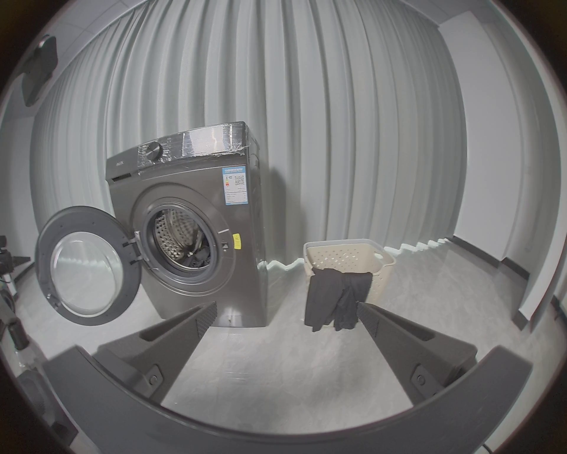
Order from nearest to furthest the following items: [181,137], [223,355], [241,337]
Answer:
[181,137] → [223,355] → [241,337]

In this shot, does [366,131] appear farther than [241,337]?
Yes

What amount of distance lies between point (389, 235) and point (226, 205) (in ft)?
4.501

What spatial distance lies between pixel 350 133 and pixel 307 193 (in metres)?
0.495

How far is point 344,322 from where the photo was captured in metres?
0.541

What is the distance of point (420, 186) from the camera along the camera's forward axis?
3.433ft

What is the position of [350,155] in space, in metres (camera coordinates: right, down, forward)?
(0.438, -0.471, 0.910)

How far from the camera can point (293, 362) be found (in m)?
0.496

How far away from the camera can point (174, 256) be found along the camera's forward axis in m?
0.680

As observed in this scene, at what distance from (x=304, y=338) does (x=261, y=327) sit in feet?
0.684

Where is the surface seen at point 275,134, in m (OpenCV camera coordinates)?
(-0.050, -0.575, 0.867)

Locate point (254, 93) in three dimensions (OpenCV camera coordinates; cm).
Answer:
(-17.8, -80.2, 73.5)

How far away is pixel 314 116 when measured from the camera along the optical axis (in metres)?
0.837

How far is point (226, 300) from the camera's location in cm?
57.4

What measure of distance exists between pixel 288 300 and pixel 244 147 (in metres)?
0.801

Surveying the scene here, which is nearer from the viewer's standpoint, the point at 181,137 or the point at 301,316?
the point at 181,137

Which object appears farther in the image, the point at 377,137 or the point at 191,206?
the point at 377,137

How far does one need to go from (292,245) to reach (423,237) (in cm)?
140.1

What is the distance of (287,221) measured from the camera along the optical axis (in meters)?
1.019

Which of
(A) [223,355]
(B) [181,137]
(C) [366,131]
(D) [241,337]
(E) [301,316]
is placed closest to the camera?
(B) [181,137]

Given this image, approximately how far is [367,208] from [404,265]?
0.588 meters

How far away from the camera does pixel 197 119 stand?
2.545ft

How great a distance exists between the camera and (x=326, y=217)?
3.552 ft
